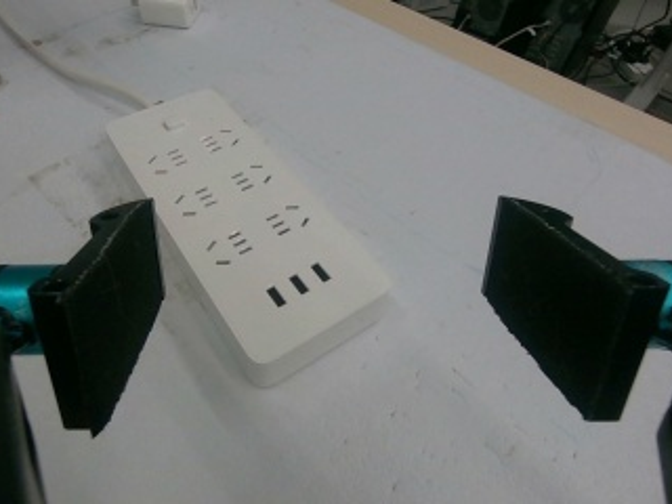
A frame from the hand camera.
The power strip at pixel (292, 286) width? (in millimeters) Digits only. 82
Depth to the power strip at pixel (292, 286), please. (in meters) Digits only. 0.232
